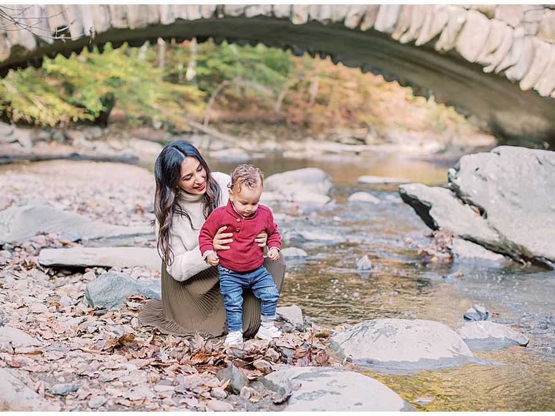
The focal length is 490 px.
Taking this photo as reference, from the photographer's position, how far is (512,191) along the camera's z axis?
19.2 feet

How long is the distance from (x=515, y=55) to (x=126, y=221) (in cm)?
816

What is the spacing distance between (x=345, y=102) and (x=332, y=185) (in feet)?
52.3

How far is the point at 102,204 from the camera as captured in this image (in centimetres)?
748

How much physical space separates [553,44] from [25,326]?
1081cm

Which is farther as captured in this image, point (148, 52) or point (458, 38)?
point (148, 52)

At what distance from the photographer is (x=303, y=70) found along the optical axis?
2439 cm

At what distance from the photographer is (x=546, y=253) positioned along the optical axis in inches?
212

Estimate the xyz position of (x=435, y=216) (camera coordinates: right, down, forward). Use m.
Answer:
(1.89, 0.10, 5.92)

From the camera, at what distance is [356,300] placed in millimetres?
4140

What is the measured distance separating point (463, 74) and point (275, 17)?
5.21 m

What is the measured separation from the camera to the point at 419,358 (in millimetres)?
2806

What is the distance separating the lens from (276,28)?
1015cm

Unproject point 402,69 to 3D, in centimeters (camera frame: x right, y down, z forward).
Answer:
(322, -358, 1275)

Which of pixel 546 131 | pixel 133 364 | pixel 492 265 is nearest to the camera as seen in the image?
pixel 133 364

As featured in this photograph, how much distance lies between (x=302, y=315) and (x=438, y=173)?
41.4 ft

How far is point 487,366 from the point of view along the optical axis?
279cm

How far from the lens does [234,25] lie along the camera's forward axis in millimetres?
9757

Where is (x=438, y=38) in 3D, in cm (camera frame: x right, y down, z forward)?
(310, -328, 953)

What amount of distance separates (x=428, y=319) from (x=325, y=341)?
110 centimetres

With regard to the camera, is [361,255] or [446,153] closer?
[361,255]

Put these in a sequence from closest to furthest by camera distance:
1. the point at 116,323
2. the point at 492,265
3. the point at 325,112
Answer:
the point at 116,323 < the point at 492,265 < the point at 325,112
